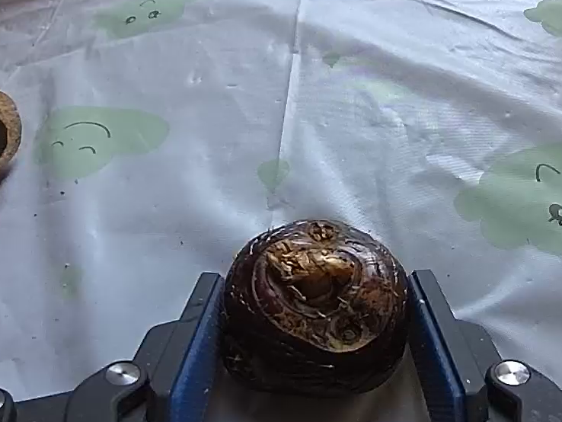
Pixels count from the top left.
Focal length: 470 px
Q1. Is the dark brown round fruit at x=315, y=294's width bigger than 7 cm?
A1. no

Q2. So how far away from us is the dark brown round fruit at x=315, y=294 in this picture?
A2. 10.1 cm

